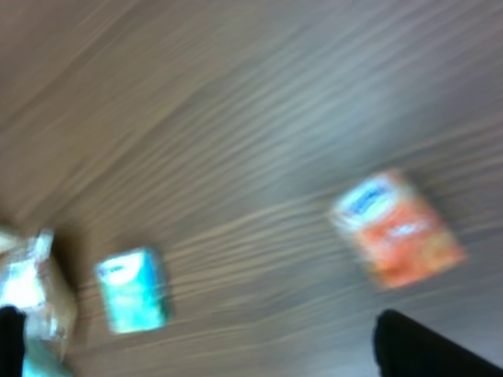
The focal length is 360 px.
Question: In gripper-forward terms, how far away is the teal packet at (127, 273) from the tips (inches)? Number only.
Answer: 8.0

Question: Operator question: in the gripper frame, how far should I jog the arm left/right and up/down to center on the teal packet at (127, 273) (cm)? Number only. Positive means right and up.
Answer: (-7.7, -13.4)

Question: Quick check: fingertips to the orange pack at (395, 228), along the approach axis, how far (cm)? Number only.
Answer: 13.8

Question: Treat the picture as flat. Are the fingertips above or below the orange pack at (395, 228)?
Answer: below

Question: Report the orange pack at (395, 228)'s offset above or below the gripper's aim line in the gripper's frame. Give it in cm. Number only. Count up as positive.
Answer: -4.9

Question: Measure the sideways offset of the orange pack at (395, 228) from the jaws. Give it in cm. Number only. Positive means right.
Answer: 12.6

